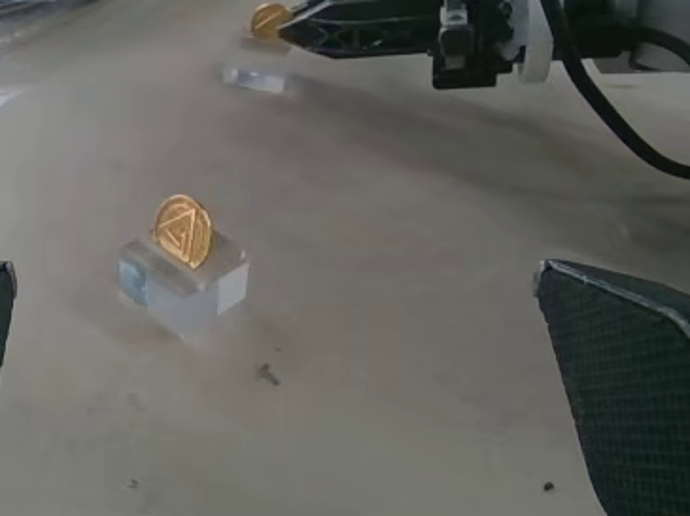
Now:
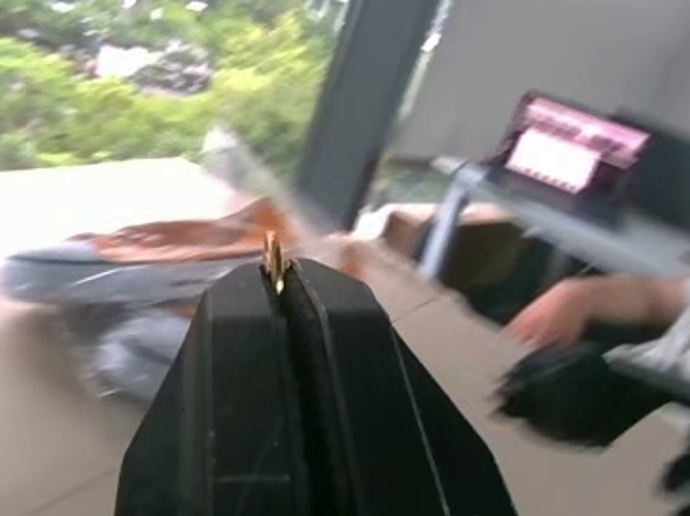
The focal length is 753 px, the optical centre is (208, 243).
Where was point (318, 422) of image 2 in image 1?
on the gripper
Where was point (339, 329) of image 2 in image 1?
on the gripper
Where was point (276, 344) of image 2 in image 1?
on the gripper
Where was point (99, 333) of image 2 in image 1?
out of view
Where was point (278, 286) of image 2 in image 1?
on the gripper
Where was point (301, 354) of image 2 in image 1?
on the gripper
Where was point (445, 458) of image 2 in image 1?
on the gripper
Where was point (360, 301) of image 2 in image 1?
on the gripper
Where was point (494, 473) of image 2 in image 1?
on the gripper
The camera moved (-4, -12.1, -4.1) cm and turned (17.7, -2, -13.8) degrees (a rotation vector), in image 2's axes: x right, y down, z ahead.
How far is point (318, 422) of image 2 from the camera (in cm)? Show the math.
Same point in image 1: it moves with the camera, so can't triangulate
Depth by eye ~ 6.7 cm
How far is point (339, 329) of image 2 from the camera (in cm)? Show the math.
Same point in image 1: it moves with the camera, so can't triangulate
Depth by eye ~ 7.5 cm
